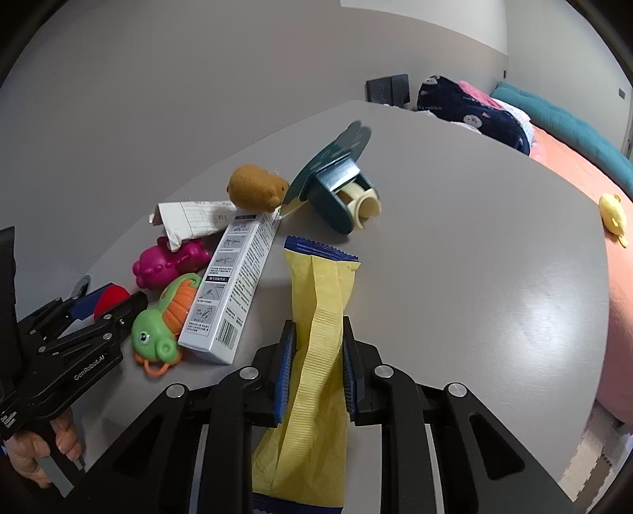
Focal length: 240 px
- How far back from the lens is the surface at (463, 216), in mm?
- 182 mm
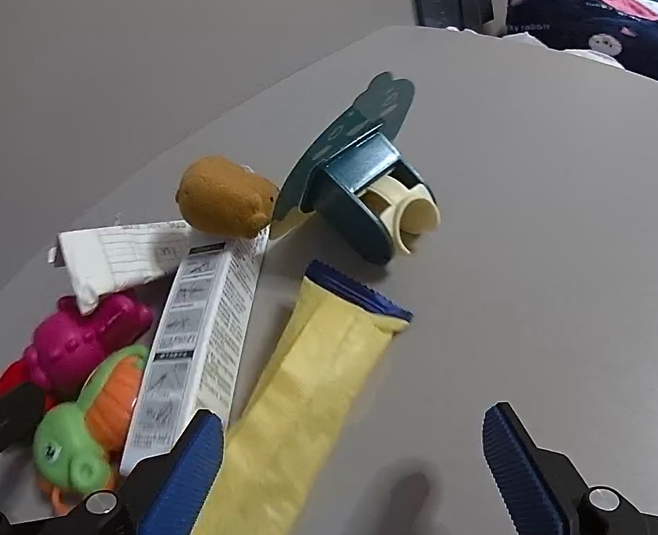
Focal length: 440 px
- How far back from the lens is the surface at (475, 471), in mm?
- 126 mm
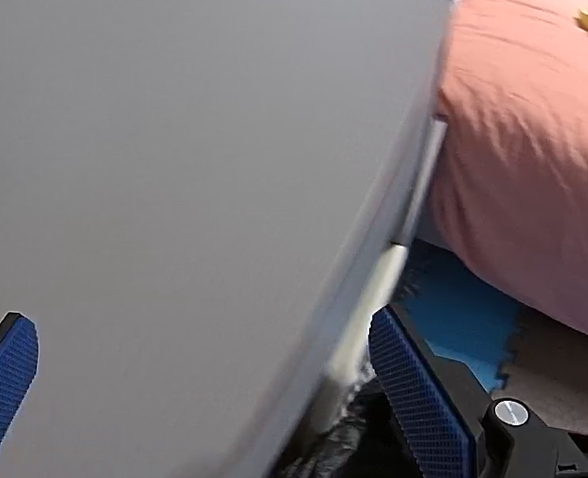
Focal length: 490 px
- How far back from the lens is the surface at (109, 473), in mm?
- 149 mm
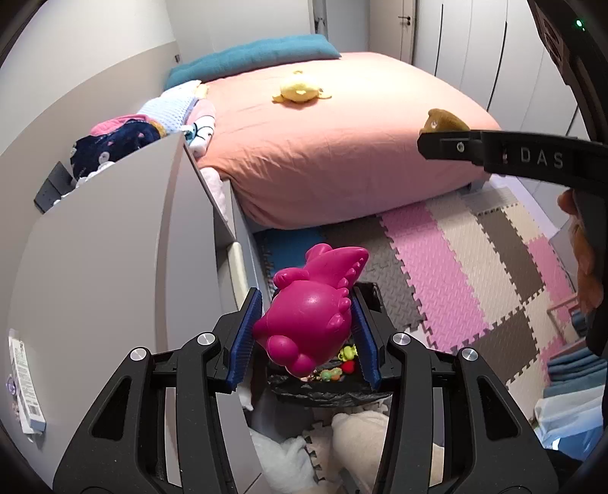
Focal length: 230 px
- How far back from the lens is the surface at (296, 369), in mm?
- 78 mm
